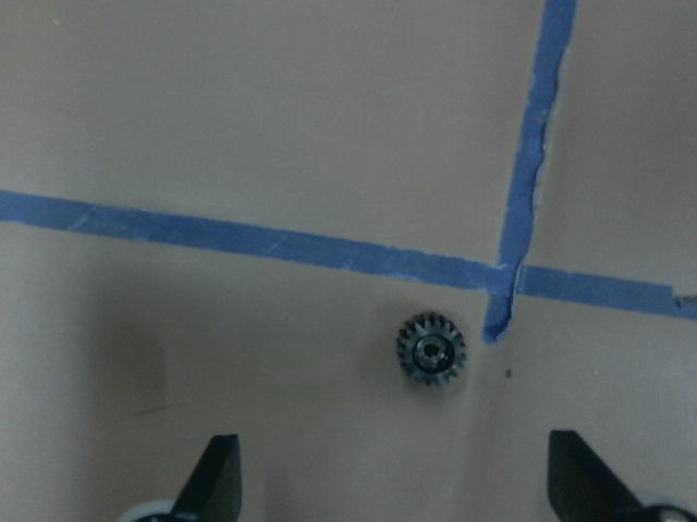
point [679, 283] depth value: 0.17 m
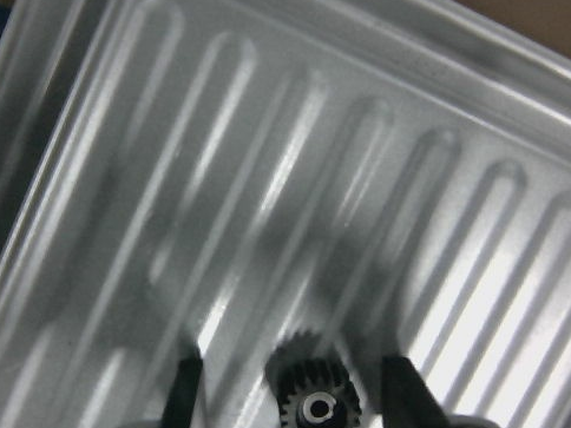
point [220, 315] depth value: 0.15 m
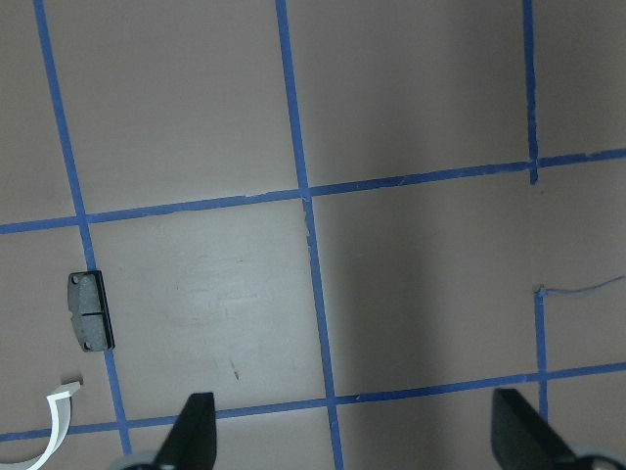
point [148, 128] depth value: 0.47 m
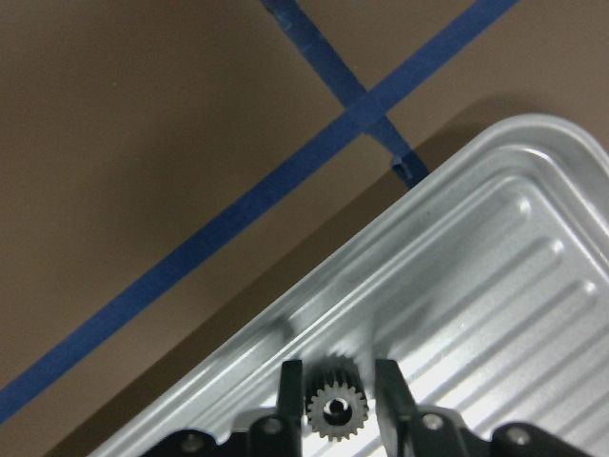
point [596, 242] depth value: 0.16 m
